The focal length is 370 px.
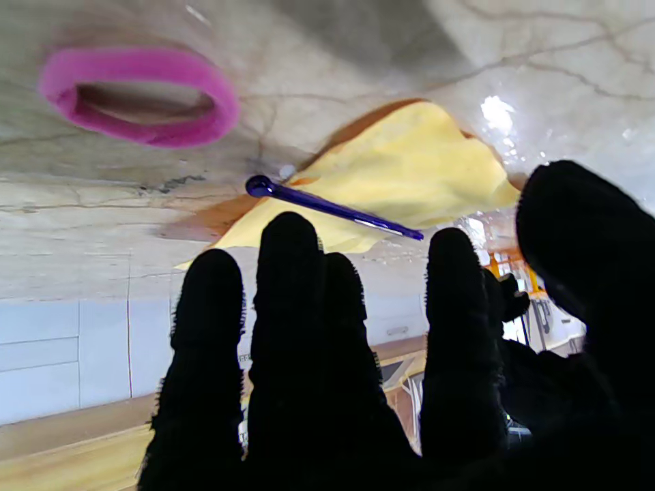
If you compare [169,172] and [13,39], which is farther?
[169,172]

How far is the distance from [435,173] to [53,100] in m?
0.134

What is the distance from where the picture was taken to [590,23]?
0.086m

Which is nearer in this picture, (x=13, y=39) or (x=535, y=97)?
(x=13, y=39)

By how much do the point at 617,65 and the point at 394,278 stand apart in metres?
0.421

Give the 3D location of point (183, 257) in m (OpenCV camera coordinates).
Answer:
(-0.102, 0.009, 0.274)

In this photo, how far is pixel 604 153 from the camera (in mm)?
163

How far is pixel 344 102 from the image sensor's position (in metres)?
0.111

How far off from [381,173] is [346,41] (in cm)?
7.5

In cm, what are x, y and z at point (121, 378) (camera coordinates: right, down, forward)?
(-23.7, 15.4, 44.9)

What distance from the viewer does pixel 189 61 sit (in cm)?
8.8

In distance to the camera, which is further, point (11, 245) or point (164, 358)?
point (164, 358)

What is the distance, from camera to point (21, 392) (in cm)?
39.1

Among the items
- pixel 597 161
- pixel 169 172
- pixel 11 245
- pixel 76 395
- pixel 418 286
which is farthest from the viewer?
pixel 418 286

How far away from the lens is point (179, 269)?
316 millimetres

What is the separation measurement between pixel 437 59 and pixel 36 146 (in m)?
0.121

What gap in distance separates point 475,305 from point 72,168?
0.143 meters

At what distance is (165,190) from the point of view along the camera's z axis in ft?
0.525

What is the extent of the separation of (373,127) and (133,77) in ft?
0.232

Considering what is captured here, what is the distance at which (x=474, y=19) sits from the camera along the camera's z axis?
0.083 metres

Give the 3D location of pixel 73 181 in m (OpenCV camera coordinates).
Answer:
(-0.094, -0.024, 0.145)

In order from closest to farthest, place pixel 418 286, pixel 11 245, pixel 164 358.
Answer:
pixel 11 245
pixel 164 358
pixel 418 286

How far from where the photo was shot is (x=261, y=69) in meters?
0.095
